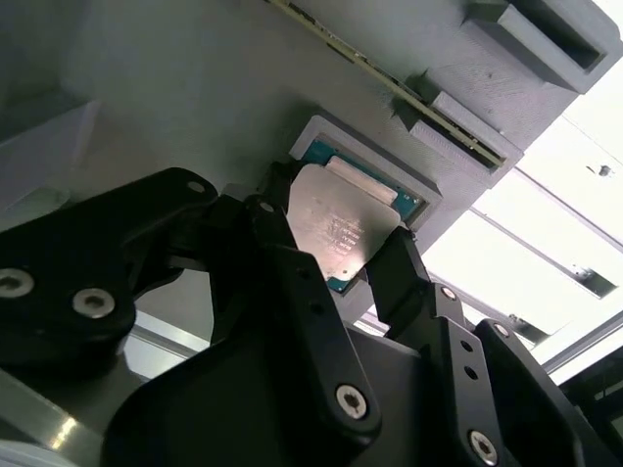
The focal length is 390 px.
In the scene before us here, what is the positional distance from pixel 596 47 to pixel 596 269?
4.62 inches

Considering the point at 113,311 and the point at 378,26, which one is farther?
the point at 378,26

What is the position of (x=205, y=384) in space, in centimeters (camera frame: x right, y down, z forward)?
(-1.7, 2.4, 6.2)

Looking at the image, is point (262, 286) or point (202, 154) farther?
point (202, 154)

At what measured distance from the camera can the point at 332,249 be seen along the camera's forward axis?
0.150 m

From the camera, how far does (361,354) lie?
0.267 feet

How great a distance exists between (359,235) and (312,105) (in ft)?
0.166

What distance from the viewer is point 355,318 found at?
19.0 cm

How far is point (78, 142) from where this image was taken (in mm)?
146

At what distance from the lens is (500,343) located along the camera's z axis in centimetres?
10.5

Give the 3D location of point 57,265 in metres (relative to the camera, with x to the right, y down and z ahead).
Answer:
(-0.042, 0.005, 0.064)

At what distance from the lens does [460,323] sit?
10.6cm

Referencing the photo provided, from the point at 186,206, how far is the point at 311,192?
0.052 m

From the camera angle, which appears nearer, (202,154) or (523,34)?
(523,34)

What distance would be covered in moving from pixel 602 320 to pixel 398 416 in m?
0.182

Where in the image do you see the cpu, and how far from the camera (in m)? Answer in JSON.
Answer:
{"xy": [341, 227], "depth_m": 0.145}

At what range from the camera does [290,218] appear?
5.59 inches

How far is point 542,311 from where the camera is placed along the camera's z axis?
0.195 m
